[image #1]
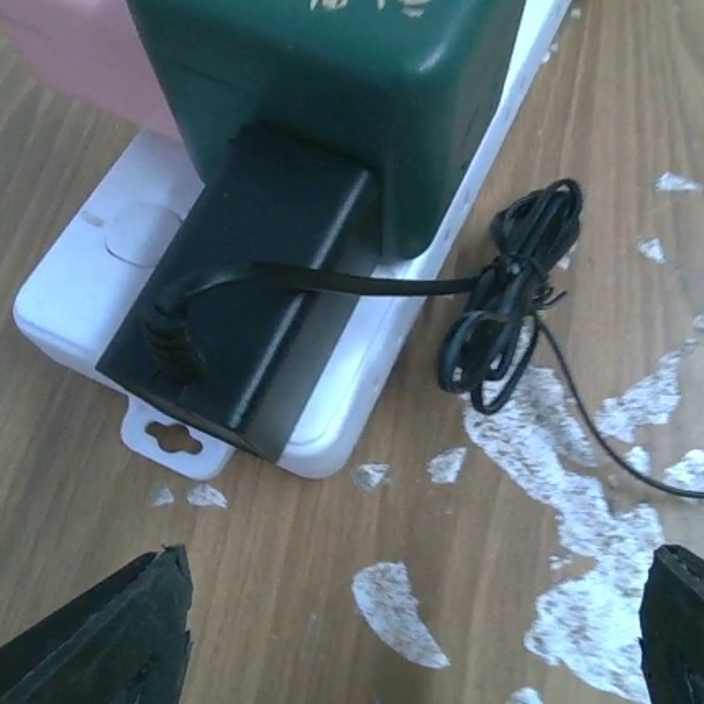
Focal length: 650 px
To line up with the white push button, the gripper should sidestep left.
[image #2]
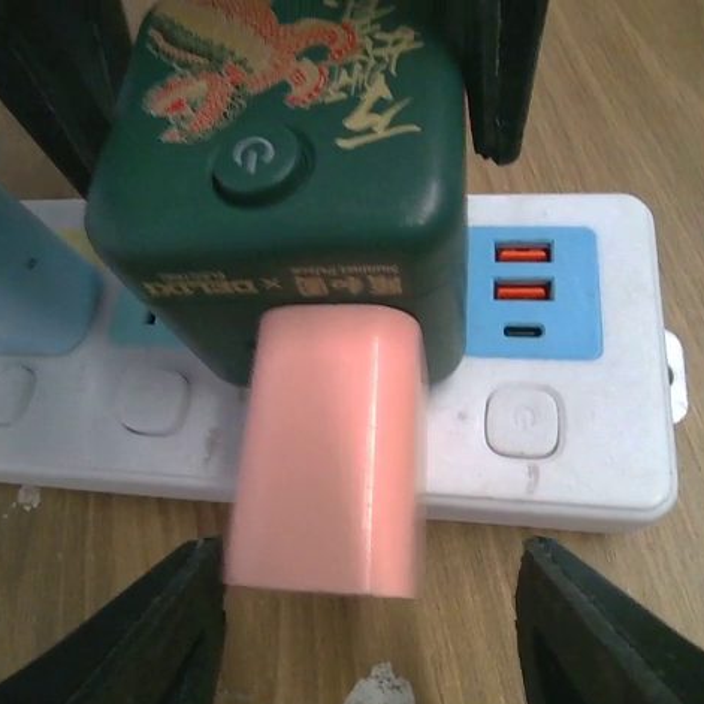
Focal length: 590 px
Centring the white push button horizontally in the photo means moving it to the left.
